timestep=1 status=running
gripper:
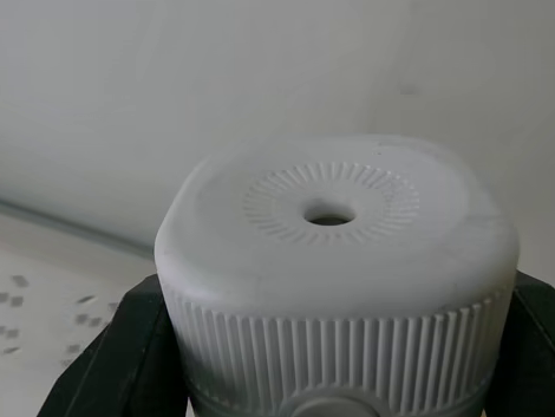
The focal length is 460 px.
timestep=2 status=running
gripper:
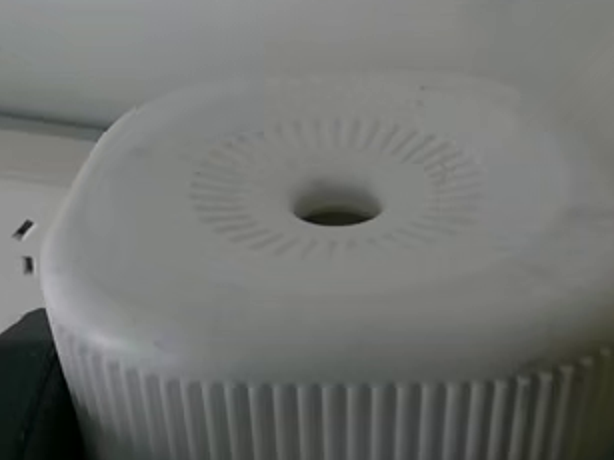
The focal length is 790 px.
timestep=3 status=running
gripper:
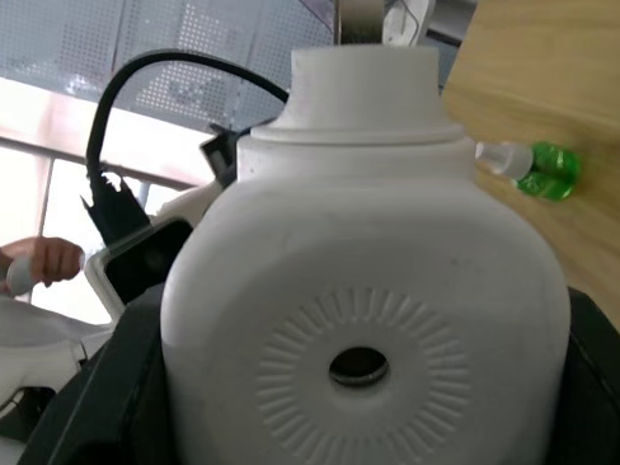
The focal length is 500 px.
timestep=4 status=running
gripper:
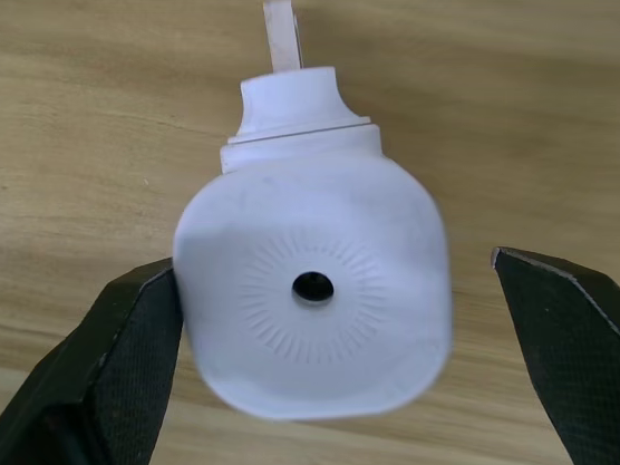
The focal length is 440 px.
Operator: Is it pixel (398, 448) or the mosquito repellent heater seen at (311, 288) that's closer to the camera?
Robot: the mosquito repellent heater seen at (311, 288)
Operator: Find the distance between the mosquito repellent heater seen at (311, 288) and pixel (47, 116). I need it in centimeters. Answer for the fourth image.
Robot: 9.5cm
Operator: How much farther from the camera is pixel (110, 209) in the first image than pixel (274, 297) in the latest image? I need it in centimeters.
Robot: 13.0cm
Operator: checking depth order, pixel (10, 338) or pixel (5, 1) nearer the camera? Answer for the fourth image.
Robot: pixel (5, 1)
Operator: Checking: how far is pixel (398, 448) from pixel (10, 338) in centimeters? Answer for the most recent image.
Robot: 13.3cm
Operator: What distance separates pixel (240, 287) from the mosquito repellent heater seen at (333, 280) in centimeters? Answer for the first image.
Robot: 1.2cm
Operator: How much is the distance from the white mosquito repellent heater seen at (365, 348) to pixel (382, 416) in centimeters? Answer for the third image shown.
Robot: 1.0cm
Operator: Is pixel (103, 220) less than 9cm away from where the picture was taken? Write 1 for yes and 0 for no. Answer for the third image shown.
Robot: 0
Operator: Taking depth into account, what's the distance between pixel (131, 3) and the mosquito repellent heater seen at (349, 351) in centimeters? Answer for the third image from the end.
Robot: 15.6cm
